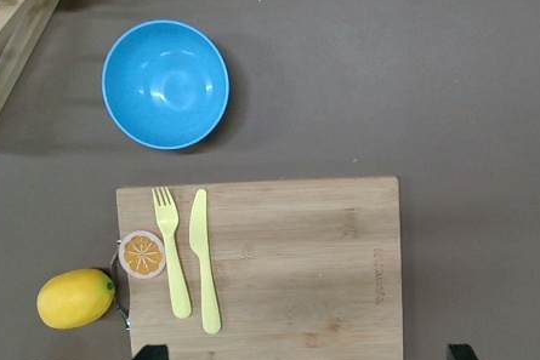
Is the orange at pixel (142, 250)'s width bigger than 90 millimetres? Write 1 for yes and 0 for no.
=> 0
